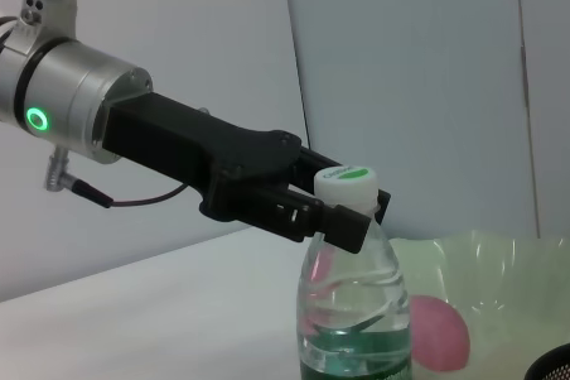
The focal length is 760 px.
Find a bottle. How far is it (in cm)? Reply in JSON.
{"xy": [354, 350], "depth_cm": 38.4}
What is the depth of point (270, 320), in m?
0.660
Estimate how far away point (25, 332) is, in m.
0.707
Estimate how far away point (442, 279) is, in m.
0.628
